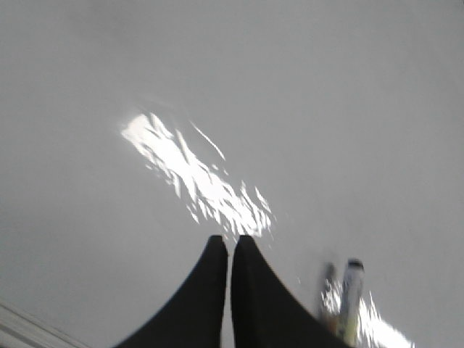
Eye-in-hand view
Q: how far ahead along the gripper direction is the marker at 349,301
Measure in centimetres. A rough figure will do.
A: 16
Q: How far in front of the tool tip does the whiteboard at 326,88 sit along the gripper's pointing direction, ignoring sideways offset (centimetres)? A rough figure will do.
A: 24
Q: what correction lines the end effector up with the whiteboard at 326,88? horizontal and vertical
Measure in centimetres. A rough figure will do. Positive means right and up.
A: [+9, +2]
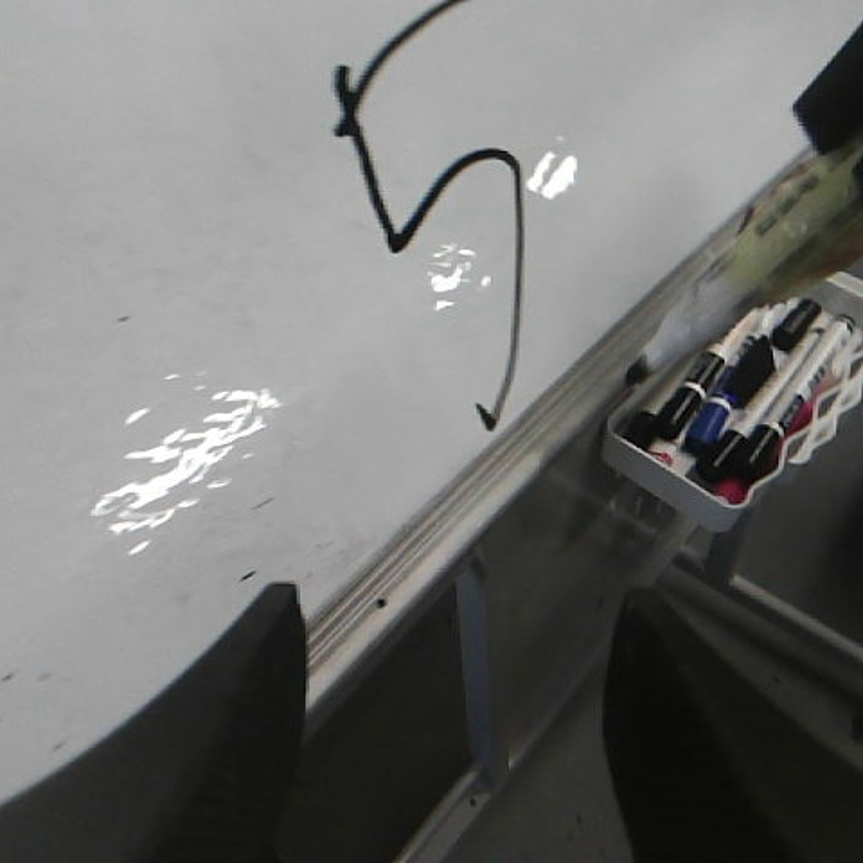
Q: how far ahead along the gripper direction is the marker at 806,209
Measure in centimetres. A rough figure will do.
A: 11
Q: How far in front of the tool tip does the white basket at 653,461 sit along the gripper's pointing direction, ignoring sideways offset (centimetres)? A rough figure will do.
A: 32
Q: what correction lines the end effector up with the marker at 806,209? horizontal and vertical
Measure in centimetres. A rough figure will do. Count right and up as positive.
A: [+8, +4]
